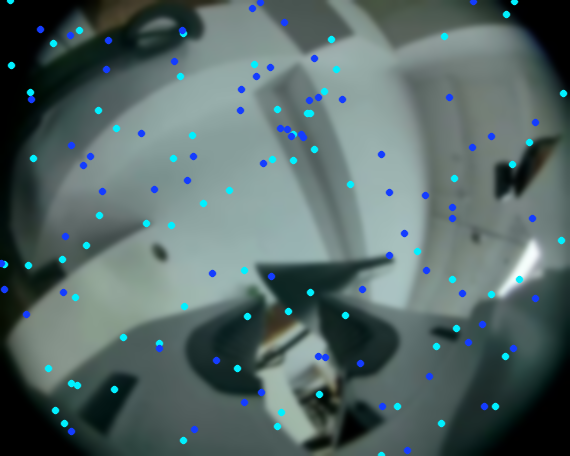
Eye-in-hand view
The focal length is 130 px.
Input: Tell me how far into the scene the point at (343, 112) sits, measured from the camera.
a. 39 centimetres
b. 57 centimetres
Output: a
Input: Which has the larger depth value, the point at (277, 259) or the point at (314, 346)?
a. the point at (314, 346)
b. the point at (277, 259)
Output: a
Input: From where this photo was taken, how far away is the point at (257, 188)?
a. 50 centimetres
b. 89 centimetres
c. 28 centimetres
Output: a
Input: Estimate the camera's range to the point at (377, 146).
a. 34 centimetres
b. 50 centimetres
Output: b
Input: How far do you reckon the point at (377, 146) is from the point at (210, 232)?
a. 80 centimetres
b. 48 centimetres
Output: a
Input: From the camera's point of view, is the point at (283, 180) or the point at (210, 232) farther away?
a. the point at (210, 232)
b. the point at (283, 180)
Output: b
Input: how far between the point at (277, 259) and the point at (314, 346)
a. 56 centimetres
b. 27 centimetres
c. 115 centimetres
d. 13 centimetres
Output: c
